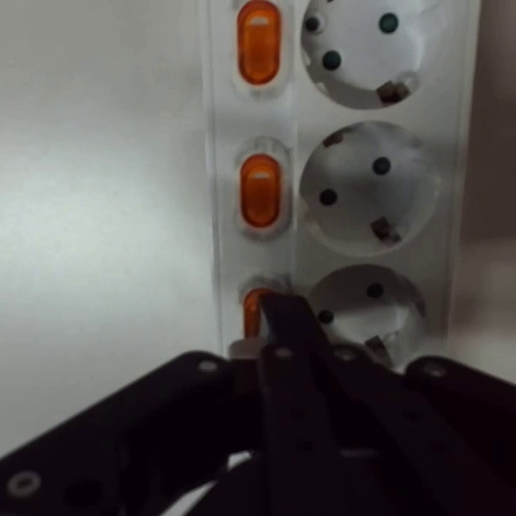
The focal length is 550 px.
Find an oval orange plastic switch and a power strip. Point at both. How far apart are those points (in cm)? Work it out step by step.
Oval orange plastic switch: pixel (268, 34), depth ≈ 15.3 cm
Power strip: pixel (340, 75), depth ≈ 16.9 cm
Gap across the image ≈ 2.6 cm
Depth gap = 16.9 - 15.3 = 1.6 cm
Straight-line distance = √(gap across the image² + depth gap²) = √(2.6² + 1.6²) = 3.1 cm
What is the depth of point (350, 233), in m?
0.177
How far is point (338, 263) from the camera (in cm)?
17.1
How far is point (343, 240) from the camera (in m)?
0.175
